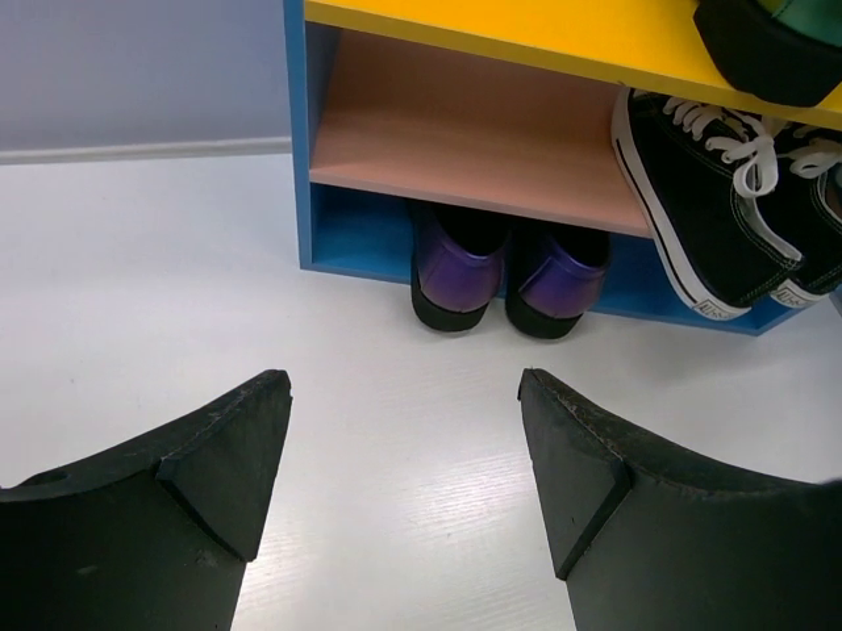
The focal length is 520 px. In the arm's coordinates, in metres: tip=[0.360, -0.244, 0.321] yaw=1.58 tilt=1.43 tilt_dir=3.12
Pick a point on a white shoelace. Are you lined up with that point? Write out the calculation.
White shoelace: at (755, 176)
Where the gripper would land if it went straight down: (347, 537)
Gap right in the picture ≈ 0.257 m
Gap up in the picture ≈ 0.207 m
Picture right, in the arm's axes = (cos(yaw), sin(yaw)) = (cos(1.58), sin(1.58)) = (-0.009, 1.000)
Picture up, in the arm's axes = (-sin(yaw), cos(yaw)) = (-1.000, -0.009)
Move = gap right × picture right + gap up × picture up = 0.257 × (-0.009, 1.000) + 0.207 × (-1.000, -0.009) = (-0.209, 0.255) m
New position = tip + move = (0.360, -0.244) + (-0.209, 0.255) = (0.151, 0.011) m
Length of the move = √((-0.209)² + 0.255²) = 0.330 m
Lined up (within 0.02 m)? 0.330 ≥ 0.02, so no
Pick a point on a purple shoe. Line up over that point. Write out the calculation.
Purple shoe: at (461, 242)
Where the gripper would land if it went straight down: (347, 537)
Gap right in the picture ≈ 0.073 m
Gap up in the picture ≈ 0.212 m
Picture right, in the arm's axes = (cos(yaw), sin(yaw)) = (cos(1.58), sin(1.58)) = (-0.009, 1.000)
Picture up, in the arm's axes = (-sin(yaw), cos(yaw)) = (-1.000, -0.009)
Move = gap right × picture right + gap up × picture up = 0.073 × (-0.009, 1.000) + 0.212 × (-1.000, -0.009) = (-0.213, 0.071) m
New position = tip + move = (0.360, -0.244) + (-0.213, 0.071) = (0.147, -0.173) m
Length of the move = √((-0.213)² + 0.071²) = 0.225 m
Lined up already (within 0.02 m)? 0.225 ≥ 0.02, so no
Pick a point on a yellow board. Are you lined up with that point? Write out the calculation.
Yellow board: at (645, 45)
Where the gripper would land if it went straight down: (347, 537)
Gap right in the picture ≈ 0.146 m
Gap up in the picture ≈ 0.238 m
Picture right, in the arm's axes = (cos(yaw), sin(yaw)) = (cos(1.58), sin(1.58)) = (-0.009, 1.000)
Picture up, in the arm's axes = (-sin(yaw), cos(yaw)) = (-1.000, -0.009)
Move = gap right × picture right + gap up × picture up = 0.146 × (-0.009, 1.000) + 0.238 × (-1.000, -0.009) = (-0.239, 0.144) m
New position = tip + move = (0.360, -0.244) + (-0.239, 0.144) = (0.121, -0.100) m
Length of the move = √((-0.239)² + 0.144²) = 0.279 m
Lined up (within 0.02 m)? 0.279 ≥ 0.02, so no
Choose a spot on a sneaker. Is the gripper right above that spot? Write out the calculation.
Sneaker: at (697, 163)
Where the gripper would land if it went straight down: (347, 537)
Gap right in the picture ≈ 0.232 m
Gap up in the picture ≈ 0.234 m
Picture right, in the arm's axes = (cos(yaw), sin(yaw)) = (cos(1.58), sin(1.58)) = (-0.009, 1.000)
Picture up, in the arm's axes = (-sin(yaw), cos(yaw)) = (-1.000, -0.009)
Move = gap right × picture right + gap up × picture up = 0.232 × (-0.009, 1.000) + 0.234 × (-1.000, -0.009) = (-0.236, 0.230) m
New position = tip + move = (0.360, -0.244) + (-0.236, 0.230) = (0.124, -0.014) m
Length of the move = √((-0.236)² + 0.230²) = 0.330 m
Lined up (within 0.02 m)? 0.330 ≥ 0.02, so no
